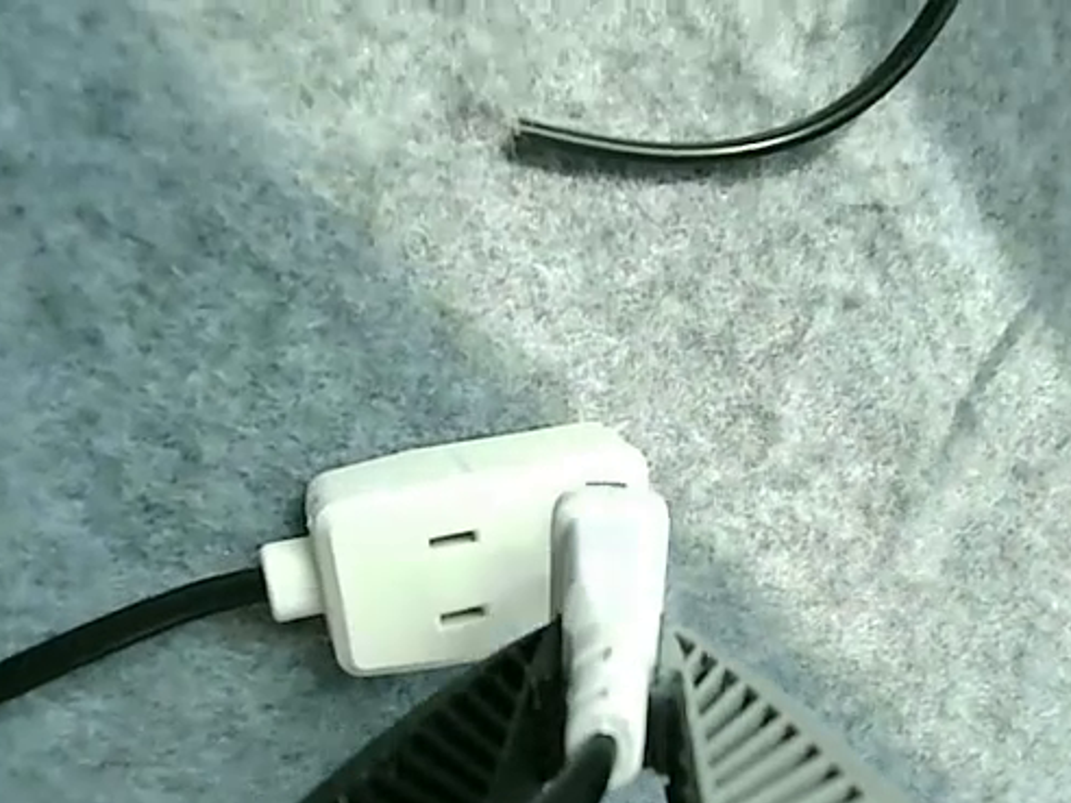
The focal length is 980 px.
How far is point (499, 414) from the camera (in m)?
0.16
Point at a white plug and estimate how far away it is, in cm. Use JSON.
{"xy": [610, 534], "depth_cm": 12.3}
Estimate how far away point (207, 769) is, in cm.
15.6
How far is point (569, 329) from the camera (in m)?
0.16
